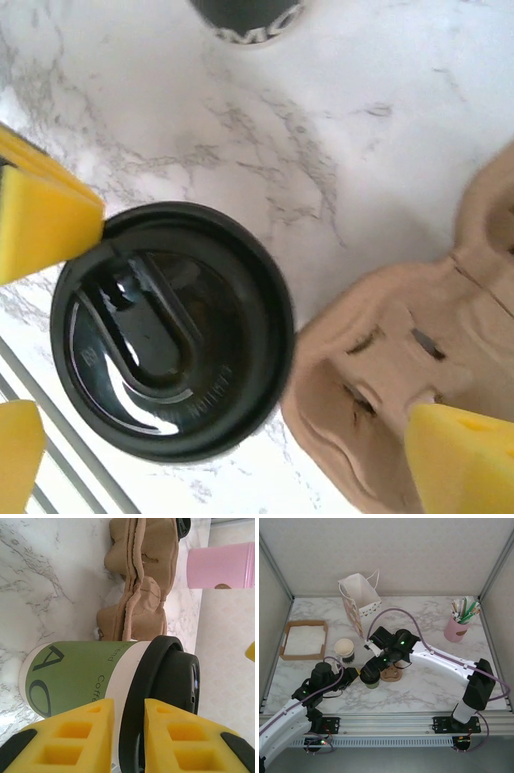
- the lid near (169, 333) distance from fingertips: 0.044 m.
